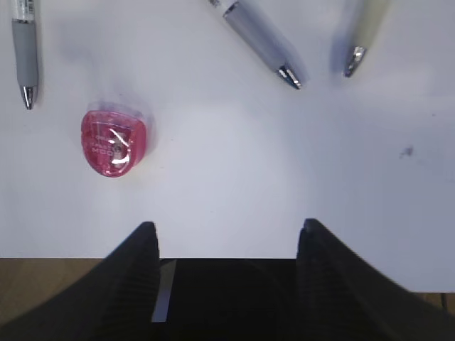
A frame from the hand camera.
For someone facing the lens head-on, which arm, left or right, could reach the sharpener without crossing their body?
right
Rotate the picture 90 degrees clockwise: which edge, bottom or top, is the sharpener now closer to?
top
